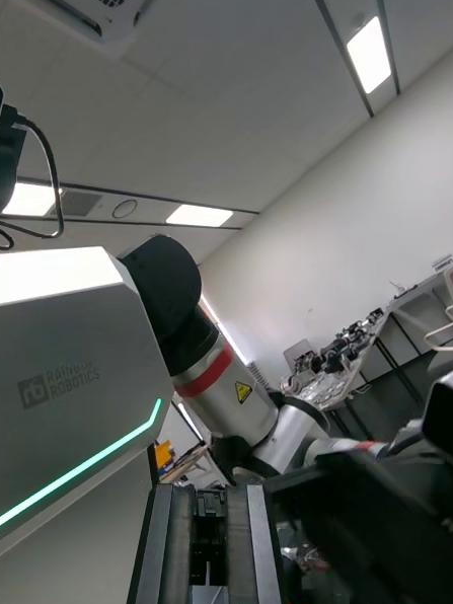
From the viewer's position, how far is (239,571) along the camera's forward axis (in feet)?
0.261

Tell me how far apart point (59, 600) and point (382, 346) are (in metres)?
3.651

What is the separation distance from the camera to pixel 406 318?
4372 mm

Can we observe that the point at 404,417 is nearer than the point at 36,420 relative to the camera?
No

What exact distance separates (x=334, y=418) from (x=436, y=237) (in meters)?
2.159

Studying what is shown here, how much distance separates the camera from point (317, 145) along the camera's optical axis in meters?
4.258

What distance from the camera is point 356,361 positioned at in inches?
109.83

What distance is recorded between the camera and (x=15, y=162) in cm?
30.1

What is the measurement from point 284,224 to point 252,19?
2914mm

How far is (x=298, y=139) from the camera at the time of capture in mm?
3879

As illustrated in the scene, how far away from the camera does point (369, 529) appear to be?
0.215m

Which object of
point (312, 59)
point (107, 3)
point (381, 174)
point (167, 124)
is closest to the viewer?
point (107, 3)

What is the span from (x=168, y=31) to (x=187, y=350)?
208.0cm

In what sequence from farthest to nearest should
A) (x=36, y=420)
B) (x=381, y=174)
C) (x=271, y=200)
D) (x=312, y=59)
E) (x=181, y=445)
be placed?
(x=271, y=200) → (x=381, y=174) → (x=181, y=445) → (x=312, y=59) → (x=36, y=420)

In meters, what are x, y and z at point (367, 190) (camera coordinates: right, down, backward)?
(1.573, -1.254, -4.494)

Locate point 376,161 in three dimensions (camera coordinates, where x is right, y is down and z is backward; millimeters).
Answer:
(1652, -1549, -4425)

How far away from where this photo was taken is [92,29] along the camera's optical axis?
171.1 cm

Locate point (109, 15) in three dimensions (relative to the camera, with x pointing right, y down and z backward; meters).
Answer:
(-0.499, -1.227, -1.675)

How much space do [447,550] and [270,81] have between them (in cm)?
311.8

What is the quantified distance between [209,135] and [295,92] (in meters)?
0.779

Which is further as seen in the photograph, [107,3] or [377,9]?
[377,9]

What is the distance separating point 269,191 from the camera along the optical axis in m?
4.648
